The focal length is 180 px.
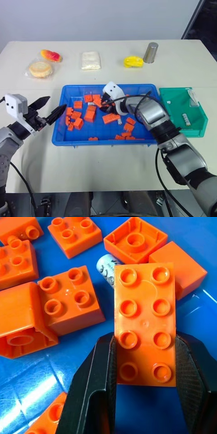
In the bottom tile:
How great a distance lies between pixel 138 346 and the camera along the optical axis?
86 millimetres

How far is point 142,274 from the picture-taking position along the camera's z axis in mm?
91

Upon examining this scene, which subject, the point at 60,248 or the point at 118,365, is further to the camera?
the point at 60,248

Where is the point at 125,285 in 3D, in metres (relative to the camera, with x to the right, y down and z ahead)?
(0.009, -0.020, 0.089)

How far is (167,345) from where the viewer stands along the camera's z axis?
82mm

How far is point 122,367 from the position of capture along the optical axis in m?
0.09

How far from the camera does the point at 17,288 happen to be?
9.7 cm

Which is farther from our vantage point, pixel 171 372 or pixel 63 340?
pixel 63 340

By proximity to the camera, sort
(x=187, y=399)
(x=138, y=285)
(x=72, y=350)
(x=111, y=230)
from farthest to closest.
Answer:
(x=111, y=230) → (x=72, y=350) → (x=138, y=285) → (x=187, y=399)

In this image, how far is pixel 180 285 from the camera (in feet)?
0.35

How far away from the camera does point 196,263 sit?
4.27 inches

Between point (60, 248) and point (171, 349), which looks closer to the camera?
point (171, 349)

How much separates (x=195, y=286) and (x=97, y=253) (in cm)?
7.9

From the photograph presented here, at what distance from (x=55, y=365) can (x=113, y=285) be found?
6.3 centimetres

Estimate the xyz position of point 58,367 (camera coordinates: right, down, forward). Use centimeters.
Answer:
(-3.1, 2.6, 11.1)

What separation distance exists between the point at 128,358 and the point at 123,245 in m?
0.09

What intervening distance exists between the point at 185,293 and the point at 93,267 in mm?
71

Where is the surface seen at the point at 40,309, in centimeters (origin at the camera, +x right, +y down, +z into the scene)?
(-3.8, -0.9, 10.0)

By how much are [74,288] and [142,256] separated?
52 millimetres

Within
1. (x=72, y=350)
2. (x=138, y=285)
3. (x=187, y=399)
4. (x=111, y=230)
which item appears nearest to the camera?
(x=187, y=399)

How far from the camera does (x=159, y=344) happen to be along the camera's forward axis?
0.279ft

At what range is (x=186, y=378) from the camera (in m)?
0.07

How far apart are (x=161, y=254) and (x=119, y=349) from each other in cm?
7.1
